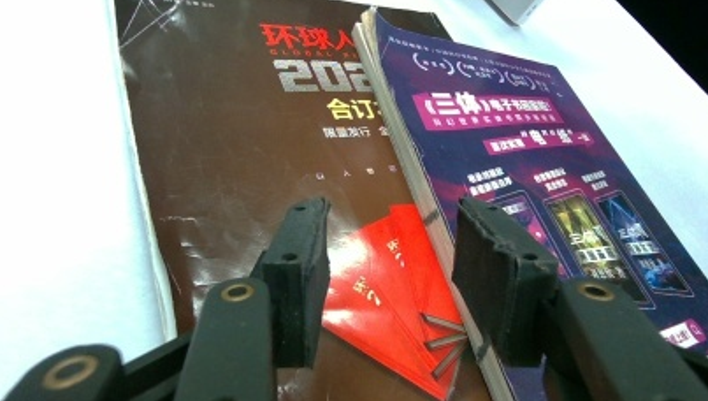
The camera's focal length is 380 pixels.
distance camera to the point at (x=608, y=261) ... 0.19 m
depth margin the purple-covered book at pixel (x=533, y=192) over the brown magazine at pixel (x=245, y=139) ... 0.04 m
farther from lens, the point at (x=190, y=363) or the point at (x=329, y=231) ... the point at (x=329, y=231)
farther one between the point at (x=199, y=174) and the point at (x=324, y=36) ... the point at (x=324, y=36)
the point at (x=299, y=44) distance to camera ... 0.21 m
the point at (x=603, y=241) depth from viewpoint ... 0.20 m
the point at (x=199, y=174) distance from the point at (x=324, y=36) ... 0.12 m
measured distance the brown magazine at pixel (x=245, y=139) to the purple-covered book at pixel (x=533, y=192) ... 0.15 m
